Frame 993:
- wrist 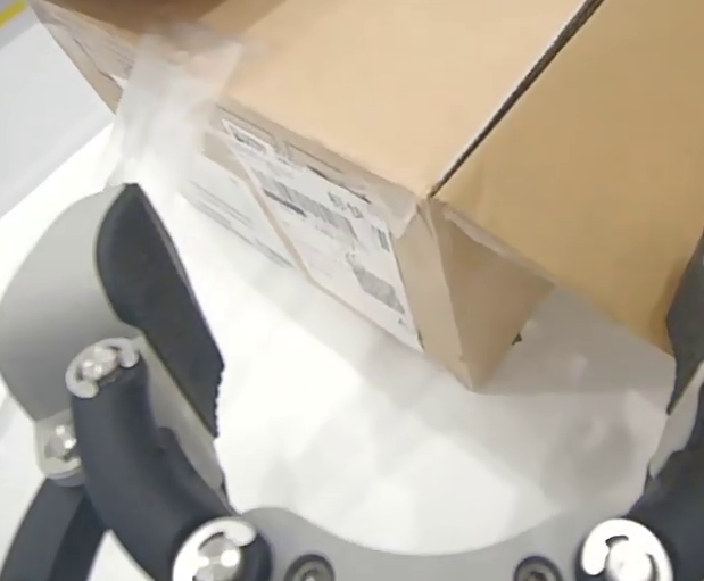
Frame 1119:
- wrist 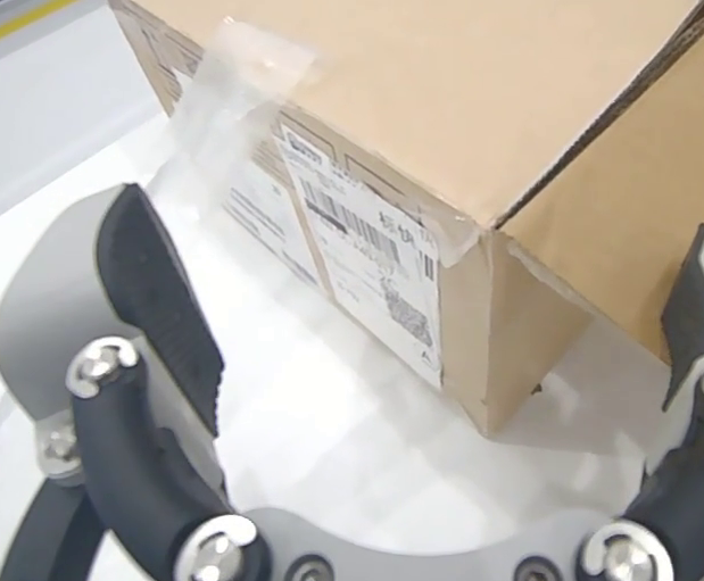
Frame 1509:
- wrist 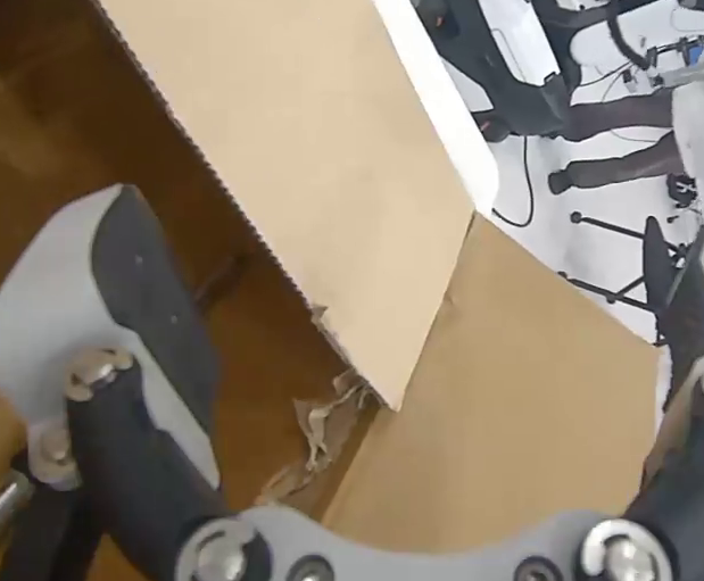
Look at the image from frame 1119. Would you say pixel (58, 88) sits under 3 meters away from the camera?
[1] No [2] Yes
2
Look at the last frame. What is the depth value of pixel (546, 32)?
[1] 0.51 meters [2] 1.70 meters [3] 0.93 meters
2
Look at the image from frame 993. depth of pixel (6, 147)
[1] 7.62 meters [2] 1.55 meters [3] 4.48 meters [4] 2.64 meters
2
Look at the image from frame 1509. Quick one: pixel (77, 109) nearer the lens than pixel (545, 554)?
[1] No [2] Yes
1
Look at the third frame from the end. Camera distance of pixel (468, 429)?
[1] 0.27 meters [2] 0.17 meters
1
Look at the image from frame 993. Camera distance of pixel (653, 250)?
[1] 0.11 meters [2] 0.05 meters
1
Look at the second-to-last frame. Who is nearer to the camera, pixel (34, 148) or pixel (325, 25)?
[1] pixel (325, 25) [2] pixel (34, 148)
1
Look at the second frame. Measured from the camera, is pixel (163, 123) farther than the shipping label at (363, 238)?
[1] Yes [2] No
1
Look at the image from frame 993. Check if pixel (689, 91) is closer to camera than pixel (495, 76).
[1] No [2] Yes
2
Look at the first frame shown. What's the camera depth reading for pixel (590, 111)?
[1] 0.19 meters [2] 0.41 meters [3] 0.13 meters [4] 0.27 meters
3
